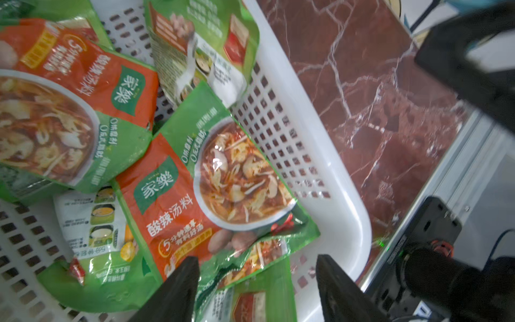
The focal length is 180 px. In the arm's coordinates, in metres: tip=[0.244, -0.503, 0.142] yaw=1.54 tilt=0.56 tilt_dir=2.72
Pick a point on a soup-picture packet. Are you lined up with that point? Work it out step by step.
Soup-picture packet: pixel (208, 202)
Where the gripper would land: (241, 226)
Gap right in the image ≈ -0.028 m
Gap up in the image ≈ 0.018 m
Image right, in the arm's axes = (cos(yaw), sin(yaw)) = (cos(1.54), sin(1.54)) = (0.031, 1.000)
Image up, in the arm's axes = (-sin(yaw), cos(yaw)) = (-1.000, 0.031)
Move = gap right * image right + gap up * image up = -0.028 * (0.031, 1.000) + 0.018 * (-1.000, 0.031) = (-0.019, -0.027) m
Goal = tip + move = (0.244, -0.503) + (-0.019, -0.027) = (0.225, -0.530) m
Distance to move = sqrt((-0.019)^2 + (-0.027)^2) = 0.033 m
Lined up (within 0.02 m)? 0.033 >= 0.02, so no
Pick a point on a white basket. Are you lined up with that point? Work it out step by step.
White basket: pixel (276, 113)
Where the gripper would land: (241, 226)
Gap right in the image ≈ 0.025 m
Gap up in the image ≈ 0.087 m
Image right, in the arm's axes = (cos(yaw), sin(yaw)) = (cos(1.54), sin(1.54)) = (0.031, 1.000)
Image up, in the arm's axes = (-sin(yaw), cos(yaw)) = (-1.000, 0.031)
Move = gap right * image right + gap up * image up = 0.025 * (0.031, 1.000) + 0.087 * (-1.000, 0.031) = (-0.086, 0.028) m
Goal = tip + move = (0.244, -0.503) + (-0.086, 0.028) = (0.158, -0.475) m
Distance to move = sqrt((-0.086)^2 + 0.028^2) = 0.090 m
Lined up (within 0.02 m)? 0.090 >= 0.02, so no
